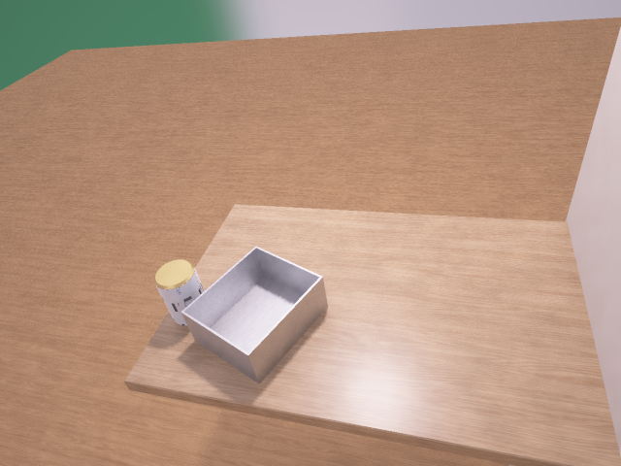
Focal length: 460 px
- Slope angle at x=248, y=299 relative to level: 1 degree
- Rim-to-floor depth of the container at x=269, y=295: 7.7 cm
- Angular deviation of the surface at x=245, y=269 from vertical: 0 degrees
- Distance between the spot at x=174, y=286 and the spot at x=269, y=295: 18.6 cm
